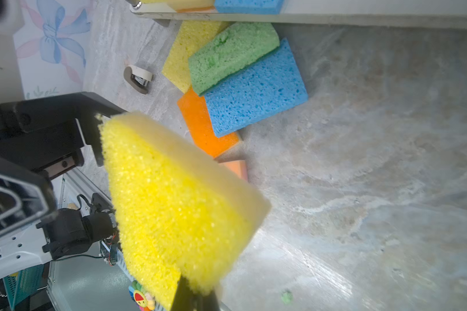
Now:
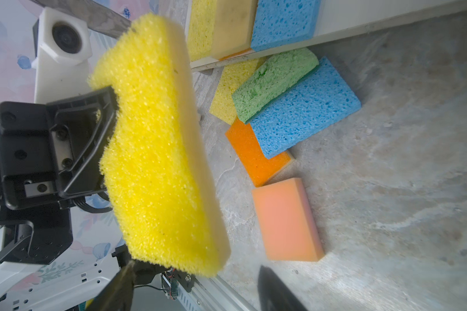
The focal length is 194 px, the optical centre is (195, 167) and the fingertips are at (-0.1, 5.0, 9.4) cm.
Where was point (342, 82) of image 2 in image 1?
[296, 71]
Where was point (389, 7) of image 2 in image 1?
[352, 2]
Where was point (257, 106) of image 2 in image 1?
[213, 79]
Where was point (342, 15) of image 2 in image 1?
out of view
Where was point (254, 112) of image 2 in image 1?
[210, 85]
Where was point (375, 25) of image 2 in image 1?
[336, 19]
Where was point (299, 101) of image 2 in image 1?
[255, 82]
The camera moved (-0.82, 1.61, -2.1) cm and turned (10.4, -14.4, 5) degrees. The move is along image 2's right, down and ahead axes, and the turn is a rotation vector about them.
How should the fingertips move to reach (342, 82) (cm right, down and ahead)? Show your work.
Same point in image 1: (296, 71)
Lens distortion: small
Corrected for the turn = (296, 71) rotated by (-10.4, 14.4, -5) degrees = (348, 88)
Disparity in x = 348 - 342 = 6 px, too small to triangulate
Estimated depth ~ 23.3 cm
Right of the camera ~ 17.8 cm
Down from the camera ~ -9.6 cm
From the fingertips = (right, down, depth) - fingertips = (17.8, -9.6, 23.3) - (-0.1, 5.0, 9.4) = (17.9, -14.6, 13.9) cm
Between the fingers? no
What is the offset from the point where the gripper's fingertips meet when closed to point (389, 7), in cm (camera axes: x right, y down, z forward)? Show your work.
Same point in image 1: (352, 2)
Lens distortion: small, but non-square pixels can throw off triangulation
Estimated depth ~ 16.8 cm
Right of the camera ~ 16.8 cm
Down from the camera ~ -13.0 cm
From the fingertips = (right, down, depth) - fingertips = (16.8, -13.0, 16.8) - (-0.1, 5.0, 9.4) = (16.9, -18.0, 7.4) cm
Between the fingers? no
